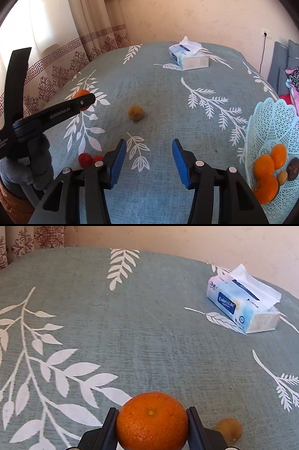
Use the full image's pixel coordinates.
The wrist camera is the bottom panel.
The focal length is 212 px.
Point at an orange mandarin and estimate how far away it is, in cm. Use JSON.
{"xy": [152, 427], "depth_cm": 9.7}
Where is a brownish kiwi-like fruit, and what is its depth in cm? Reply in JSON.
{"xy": [228, 429], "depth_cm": 17.3}
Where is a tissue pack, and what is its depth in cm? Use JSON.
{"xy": [243, 303], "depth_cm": 31.3}
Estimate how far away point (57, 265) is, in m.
0.373
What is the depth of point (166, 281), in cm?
39.4
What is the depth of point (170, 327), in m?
0.294
